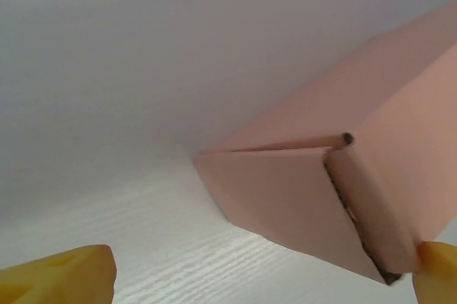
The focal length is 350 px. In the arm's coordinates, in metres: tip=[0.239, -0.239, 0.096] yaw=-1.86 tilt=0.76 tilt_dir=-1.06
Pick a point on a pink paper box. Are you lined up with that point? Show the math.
Pink paper box: pixel (412, 143)
Spot straight below the gripper: (162, 218)
Offset right in the image: about 0.034 m
Offset up in the image: about 0.032 m
Image right, in the arm's axes = (cos(yaw), sin(yaw)) = (cos(-1.86), sin(-1.86)) = (-0.285, -0.958)
Image up, in the arm's axes = (-sin(yaw), cos(yaw)) = (0.958, -0.285)
Move = offset right * image right + offset up * image up = 0.034 * (-0.285, -0.958) + 0.032 * (0.958, -0.285) = (0.021, -0.042) m
New position = tip + move = (0.239, -0.239) + (0.021, -0.042) = (0.260, -0.281) m
Length of the move = sqrt(0.021^2 + (-0.042)^2) = 0.047 m
Lined up (within 0.02 m)? 0.047 >= 0.02, so no
